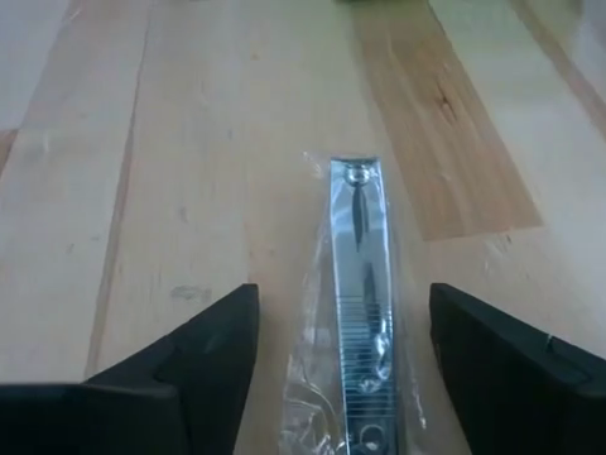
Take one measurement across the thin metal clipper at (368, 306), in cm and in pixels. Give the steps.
Actual size: about 1.3 cm
Edge pixels: (337, 308), (391, 305)
Size in pixels = sqrt((391 - 337)^2 + (308 - 305)^2) = 54 px
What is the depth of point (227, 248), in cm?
12.4
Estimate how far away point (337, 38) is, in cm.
17.8
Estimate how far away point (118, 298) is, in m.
0.117
